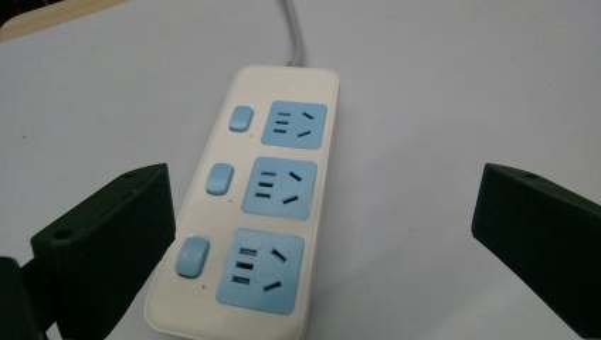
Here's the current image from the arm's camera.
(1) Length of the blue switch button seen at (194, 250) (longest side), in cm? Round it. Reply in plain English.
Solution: Measured end to end, the blue switch button seen at (194, 250) is approximately 2 cm.
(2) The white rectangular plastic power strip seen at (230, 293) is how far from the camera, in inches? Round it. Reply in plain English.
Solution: In this image, the depth of the white rectangular plastic power strip seen at (230, 293) is roughly 5 in.
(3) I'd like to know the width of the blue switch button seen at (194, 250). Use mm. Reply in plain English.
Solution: The blue switch button seen at (194, 250) has a width of 12 mm.
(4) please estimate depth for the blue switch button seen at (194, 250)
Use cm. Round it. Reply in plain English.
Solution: The blue switch button seen at (194, 250) lies at roughly 14 cm from the camera.
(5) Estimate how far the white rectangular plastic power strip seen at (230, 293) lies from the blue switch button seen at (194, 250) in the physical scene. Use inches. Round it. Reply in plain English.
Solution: A string stretched from the blue switch button seen at (194, 250) to the white rectangular plastic power strip seen at (230, 293) would measure 1 in.
